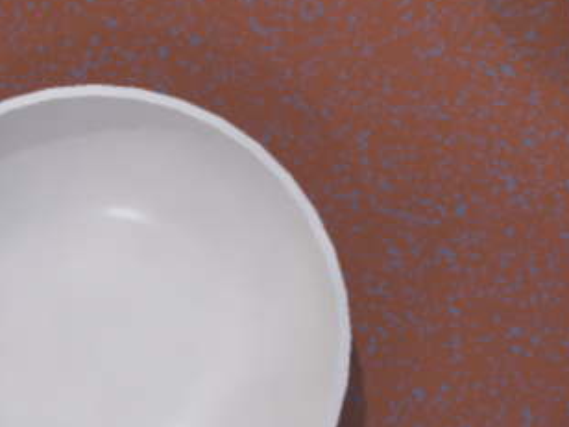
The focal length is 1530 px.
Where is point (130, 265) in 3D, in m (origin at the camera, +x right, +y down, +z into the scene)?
(-0.047, 0.016, 0.470)

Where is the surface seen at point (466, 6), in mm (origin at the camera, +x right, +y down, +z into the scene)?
(58, -66, 492)

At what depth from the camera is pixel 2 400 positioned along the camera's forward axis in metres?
0.461

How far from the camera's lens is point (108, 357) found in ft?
1.525

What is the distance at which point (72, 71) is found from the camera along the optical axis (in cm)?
48.3

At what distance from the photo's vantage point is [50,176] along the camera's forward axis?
463 millimetres

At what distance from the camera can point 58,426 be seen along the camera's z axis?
0.461 meters

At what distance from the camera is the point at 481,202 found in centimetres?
48.2

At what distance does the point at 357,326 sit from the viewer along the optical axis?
18.65 inches

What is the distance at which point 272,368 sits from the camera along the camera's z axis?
18.00 inches

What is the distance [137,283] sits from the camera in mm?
469
